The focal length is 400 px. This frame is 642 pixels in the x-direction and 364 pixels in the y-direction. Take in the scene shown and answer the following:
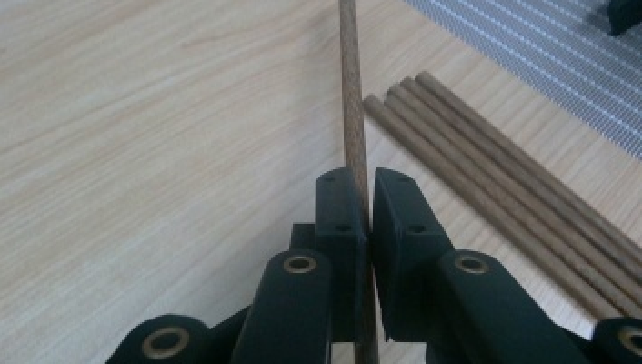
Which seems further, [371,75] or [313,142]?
[371,75]

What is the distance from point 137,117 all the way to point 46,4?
0.333 feet

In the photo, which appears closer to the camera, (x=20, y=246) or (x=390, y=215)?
(x=390, y=215)

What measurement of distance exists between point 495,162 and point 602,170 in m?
0.050

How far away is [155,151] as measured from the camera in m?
0.168

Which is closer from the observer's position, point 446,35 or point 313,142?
point 313,142

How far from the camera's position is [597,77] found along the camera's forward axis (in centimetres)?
19.5

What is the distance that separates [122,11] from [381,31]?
0.139 meters

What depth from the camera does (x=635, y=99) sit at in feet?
0.618

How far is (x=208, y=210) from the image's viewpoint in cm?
15.5

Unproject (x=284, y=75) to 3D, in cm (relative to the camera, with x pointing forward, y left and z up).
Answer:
(19.1, 1.7, 5.1)

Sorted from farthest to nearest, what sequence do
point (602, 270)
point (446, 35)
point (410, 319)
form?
point (446, 35) > point (602, 270) > point (410, 319)

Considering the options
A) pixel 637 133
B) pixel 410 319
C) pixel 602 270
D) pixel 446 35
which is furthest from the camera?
pixel 446 35

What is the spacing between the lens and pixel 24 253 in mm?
144

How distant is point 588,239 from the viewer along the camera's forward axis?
0.147 m

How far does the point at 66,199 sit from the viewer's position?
0.156 m

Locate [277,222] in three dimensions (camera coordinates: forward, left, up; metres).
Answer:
(0.153, 0.017, -0.016)

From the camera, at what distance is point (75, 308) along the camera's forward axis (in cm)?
13.5

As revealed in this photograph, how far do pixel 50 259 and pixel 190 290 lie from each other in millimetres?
54

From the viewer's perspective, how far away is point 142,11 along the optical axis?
21.3 cm

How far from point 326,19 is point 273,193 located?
4.28 inches

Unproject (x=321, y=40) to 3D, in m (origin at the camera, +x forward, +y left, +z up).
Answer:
(0.204, 0.000, 0.072)

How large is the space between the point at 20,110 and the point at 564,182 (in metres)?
0.241
